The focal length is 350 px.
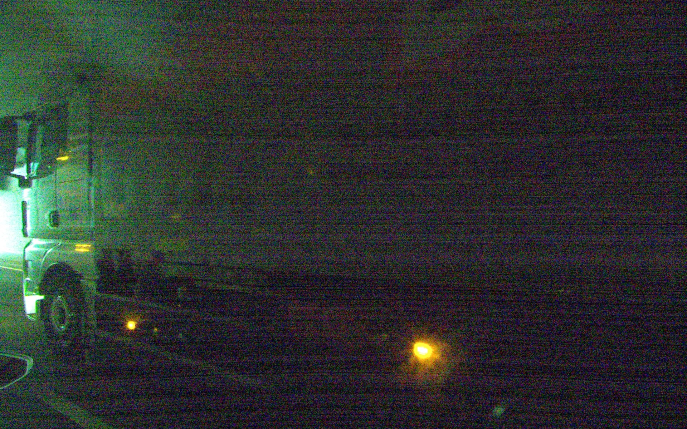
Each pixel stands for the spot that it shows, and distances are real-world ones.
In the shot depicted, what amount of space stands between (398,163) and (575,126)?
728 mm

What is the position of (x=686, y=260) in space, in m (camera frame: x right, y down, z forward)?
(1.19, 0.13, 1.22)

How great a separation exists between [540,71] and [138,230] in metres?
3.06

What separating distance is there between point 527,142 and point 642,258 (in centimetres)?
58

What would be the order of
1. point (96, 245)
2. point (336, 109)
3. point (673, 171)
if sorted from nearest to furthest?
point (673, 171) → point (336, 109) → point (96, 245)

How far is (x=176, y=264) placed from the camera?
2908mm

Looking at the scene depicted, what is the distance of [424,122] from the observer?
1631 millimetres

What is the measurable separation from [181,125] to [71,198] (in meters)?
2.18

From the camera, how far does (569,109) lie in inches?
54.5

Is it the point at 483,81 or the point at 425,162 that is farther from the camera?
the point at 425,162

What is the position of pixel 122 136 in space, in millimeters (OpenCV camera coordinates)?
(-2000, -732, 3168)

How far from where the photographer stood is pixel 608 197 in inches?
52.4

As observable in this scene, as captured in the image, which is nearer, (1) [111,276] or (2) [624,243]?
(2) [624,243]

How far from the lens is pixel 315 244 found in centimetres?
206

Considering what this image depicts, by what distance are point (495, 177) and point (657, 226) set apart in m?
0.57

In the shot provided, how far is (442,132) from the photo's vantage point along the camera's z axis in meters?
1.65

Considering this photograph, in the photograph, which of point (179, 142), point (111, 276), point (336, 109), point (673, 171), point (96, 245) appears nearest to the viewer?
point (673, 171)

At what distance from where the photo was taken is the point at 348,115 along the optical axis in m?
1.93

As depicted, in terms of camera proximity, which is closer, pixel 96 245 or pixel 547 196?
pixel 547 196

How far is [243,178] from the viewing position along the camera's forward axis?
2366mm

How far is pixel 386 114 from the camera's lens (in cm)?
172

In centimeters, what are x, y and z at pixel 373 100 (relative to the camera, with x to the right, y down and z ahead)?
(15, -58, 176)

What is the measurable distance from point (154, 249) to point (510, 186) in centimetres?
270
